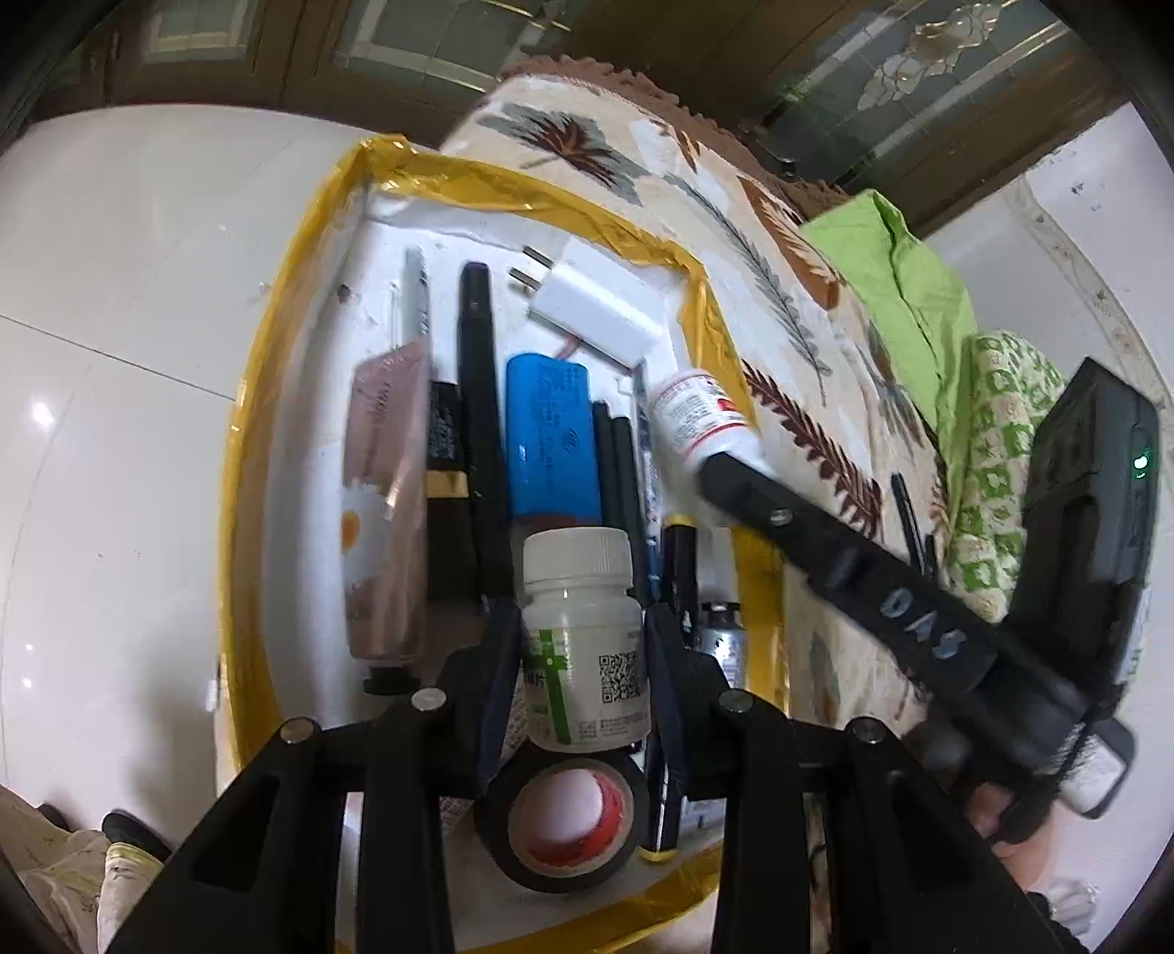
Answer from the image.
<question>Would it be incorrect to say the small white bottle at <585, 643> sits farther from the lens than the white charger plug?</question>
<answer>Yes.</answer>
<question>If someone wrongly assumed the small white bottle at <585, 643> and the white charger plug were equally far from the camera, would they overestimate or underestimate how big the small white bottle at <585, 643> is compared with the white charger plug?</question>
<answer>Overestimate.</answer>
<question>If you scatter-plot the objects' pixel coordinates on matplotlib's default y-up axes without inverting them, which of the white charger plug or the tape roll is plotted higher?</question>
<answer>The tape roll.</answer>
